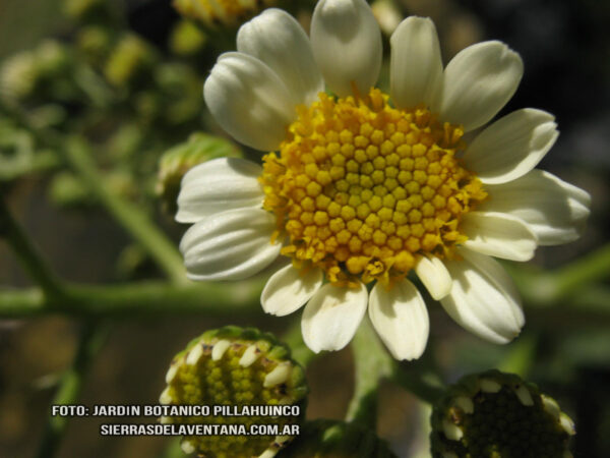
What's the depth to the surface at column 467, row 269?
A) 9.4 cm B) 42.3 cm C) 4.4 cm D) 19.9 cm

C) 4.4 cm

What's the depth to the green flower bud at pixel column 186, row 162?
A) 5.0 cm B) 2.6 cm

A) 5.0 cm

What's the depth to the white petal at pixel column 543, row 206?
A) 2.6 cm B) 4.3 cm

B) 4.3 cm

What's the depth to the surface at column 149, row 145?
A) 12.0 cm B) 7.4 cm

B) 7.4 cm

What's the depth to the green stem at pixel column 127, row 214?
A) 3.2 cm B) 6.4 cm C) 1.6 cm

B) 6.4 cm

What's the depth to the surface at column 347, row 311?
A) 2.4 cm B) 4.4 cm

B) 4.4 cm

